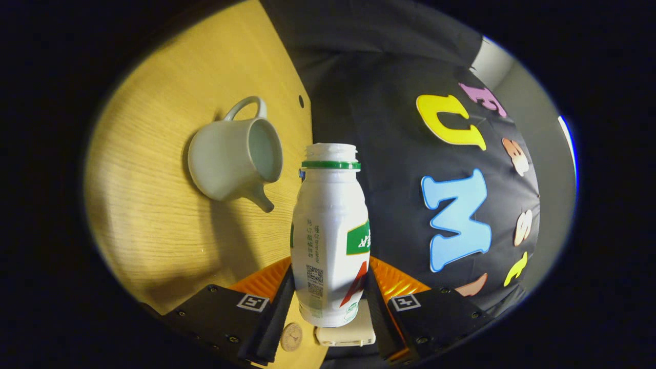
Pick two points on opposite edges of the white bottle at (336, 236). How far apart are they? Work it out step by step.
True span ≈ 4.8 cm
Edge pixels: (290, 236), (369, 236)
Apparent span = 369 − 290 = 79 px
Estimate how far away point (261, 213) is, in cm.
25.9
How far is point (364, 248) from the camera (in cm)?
9.3
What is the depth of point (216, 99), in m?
0.16
